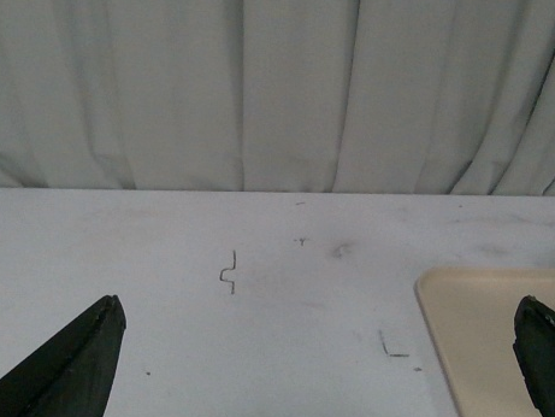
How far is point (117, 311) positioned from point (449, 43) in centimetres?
50.7

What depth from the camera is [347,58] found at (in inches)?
20.38

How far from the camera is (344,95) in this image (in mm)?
545

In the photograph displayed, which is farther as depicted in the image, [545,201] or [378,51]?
[545,201]

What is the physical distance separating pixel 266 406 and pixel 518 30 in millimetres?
447

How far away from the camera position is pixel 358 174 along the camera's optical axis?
62.1 centimetres

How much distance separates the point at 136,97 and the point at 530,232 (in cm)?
49.2

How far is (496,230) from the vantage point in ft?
1.923

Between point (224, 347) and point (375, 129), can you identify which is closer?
point (224, 347)

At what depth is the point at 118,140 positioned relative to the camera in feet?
1.918

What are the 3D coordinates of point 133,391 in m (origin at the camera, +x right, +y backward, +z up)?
(-0.113, -0.373, -0.142)

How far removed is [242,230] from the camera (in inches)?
22.54

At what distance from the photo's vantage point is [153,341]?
418mm

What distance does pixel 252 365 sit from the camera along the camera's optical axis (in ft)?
1.314

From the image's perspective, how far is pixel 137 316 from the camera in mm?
445

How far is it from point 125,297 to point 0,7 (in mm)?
316

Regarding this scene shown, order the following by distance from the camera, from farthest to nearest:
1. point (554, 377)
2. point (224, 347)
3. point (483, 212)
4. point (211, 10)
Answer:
point (483, 212) > point (211, 10) > point (224, 347) > point (554, 377)

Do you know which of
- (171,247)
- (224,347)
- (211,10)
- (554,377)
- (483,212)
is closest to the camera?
(554,377)

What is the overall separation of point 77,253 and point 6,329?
117 mm

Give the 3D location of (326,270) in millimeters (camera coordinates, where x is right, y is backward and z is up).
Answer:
(52, -514, -66)

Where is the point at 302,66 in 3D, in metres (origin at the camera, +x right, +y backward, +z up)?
(0.027, -0.518, 0.153)

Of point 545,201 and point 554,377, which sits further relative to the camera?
point 545,201

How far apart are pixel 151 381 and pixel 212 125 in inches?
11.80
